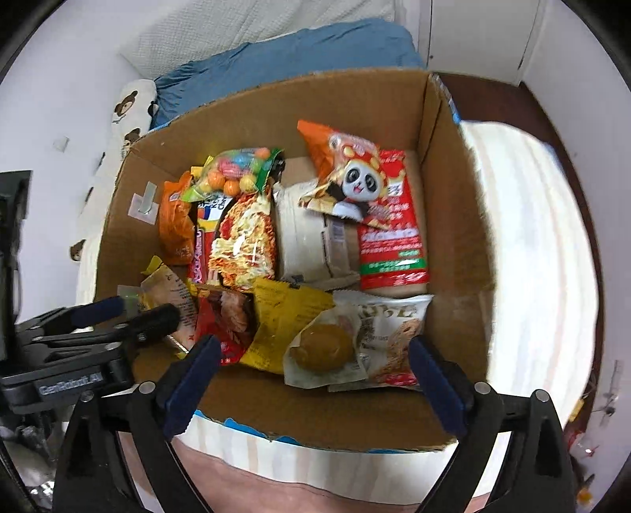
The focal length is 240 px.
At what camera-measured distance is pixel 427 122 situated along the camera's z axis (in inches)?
6.36

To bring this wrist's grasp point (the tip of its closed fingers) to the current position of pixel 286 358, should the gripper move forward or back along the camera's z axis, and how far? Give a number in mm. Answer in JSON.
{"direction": "forward", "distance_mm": 57}

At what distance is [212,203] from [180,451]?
37.0 centimetres

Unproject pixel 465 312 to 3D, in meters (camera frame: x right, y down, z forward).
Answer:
(0.093, 0.026, 0.126)

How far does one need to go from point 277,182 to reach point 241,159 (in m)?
0.046

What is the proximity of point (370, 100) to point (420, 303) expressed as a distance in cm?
17.4

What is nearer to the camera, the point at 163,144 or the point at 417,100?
the point at 417,100

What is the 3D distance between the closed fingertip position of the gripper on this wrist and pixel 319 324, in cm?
5.5

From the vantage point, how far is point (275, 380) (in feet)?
0.673

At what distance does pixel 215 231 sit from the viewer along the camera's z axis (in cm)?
22.5

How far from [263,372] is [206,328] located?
72mm

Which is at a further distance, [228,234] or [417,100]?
[228,234]

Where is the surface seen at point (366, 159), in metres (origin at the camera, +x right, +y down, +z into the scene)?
(0.042, -0.086, 0.173)

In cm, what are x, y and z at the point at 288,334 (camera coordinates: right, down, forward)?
(-2.1, 5.3, 19.6)

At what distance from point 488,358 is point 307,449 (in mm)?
219

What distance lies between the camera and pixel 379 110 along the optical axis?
6.76 inches

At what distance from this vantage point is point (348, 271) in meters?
0.211

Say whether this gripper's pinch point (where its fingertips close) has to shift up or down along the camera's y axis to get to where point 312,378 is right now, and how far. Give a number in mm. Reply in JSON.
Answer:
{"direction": "down", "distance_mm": 48}

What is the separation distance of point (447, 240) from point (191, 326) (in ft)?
0.822

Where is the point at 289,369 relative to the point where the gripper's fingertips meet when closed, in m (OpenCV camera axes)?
(-0.020, 0.043, 0.054)

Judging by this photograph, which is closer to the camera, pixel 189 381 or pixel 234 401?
pixel 189 381

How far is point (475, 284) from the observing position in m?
0.116

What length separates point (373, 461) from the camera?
19.4 cm

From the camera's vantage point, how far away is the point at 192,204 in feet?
0.810

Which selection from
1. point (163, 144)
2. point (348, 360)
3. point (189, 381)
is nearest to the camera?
point (189, 381)

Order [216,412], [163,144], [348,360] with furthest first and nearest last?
[163,144]
[348,360]
[216,412]

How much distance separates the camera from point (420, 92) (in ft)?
0.468
